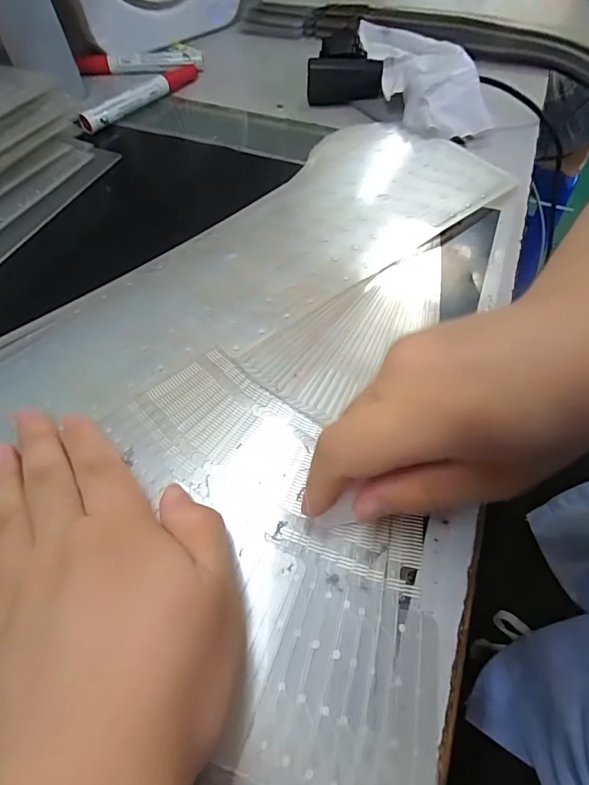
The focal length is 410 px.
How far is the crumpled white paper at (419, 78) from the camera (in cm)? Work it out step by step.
Edges: (361, 21), (493, 127)
Real span parallel to the image plane ≈ 15.8 cm
Span in pixels = √((493 − 361)² + (127 − 21)²) = 169 px
Distance from the camera = focal length × real span / span in pixels = 410 × 15.8 / 169 = 38.3 cm
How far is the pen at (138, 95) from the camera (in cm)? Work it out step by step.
Edges: (80, 127), (197, 69)
Real span parallel to the image plane ≈ 12.6 cm
Span in pixels = √((197 − 80)² + (127 − 69)²) = 131 px
Distance from the camera = focal length × real span / span in pixels = 410 × 12.6 / 131 = 39.4 cm
